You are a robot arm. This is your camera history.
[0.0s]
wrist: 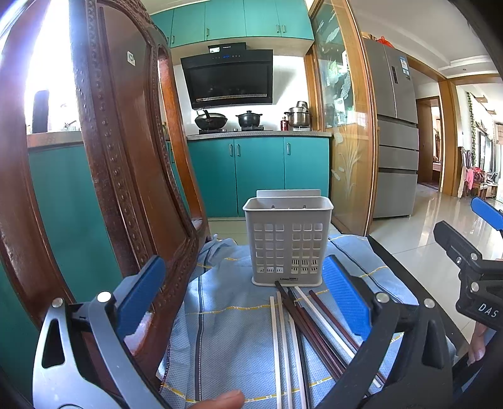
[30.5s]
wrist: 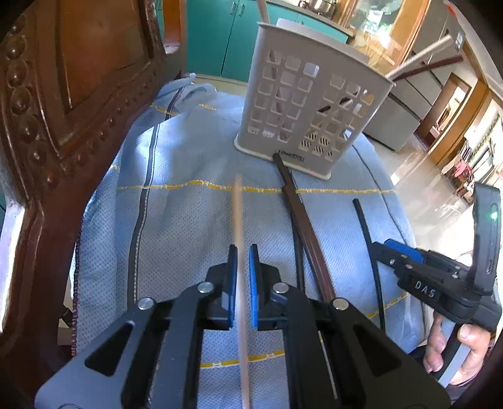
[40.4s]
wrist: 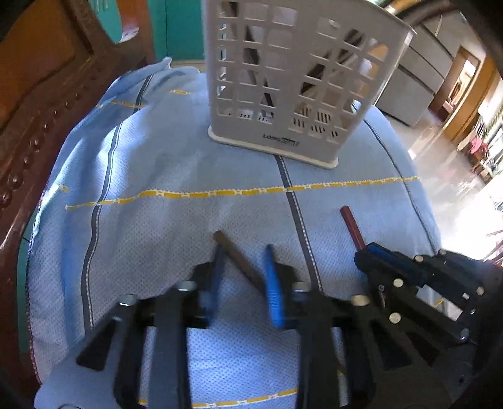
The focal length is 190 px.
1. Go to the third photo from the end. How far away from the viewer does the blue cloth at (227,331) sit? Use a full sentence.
In camera coordinates, the blue cloth at (227,331) has a depth of 0.24 m.
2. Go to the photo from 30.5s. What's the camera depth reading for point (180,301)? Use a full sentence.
Measured from the camera, point (180,301) is 0.07 m away.
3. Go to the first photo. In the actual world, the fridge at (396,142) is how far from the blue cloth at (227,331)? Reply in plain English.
Straight-line distance, the fridge at (396,142) to the blue cloth at (227,331): 1.93 m.
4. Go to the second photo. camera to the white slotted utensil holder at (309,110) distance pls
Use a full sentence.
The white slotted utensil holder at (309,110) has a depth from the camera of 0.16 m.
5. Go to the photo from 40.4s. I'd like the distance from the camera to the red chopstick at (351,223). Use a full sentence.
Along the camera's viewing axis, the red chopstick at (351,223) is 0.14 m out.
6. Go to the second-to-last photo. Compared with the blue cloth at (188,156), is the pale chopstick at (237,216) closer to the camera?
Yes.
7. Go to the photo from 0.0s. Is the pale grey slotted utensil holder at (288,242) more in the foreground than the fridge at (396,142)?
Yes.
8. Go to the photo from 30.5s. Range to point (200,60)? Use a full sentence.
Looking through the camera, point (200,60) is about 1.12 m away.
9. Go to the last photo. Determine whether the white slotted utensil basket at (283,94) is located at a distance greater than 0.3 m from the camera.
No.
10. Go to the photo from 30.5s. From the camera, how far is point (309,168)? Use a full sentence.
Along the camera's viewing axis, point (309,168) is 0.20 m out.
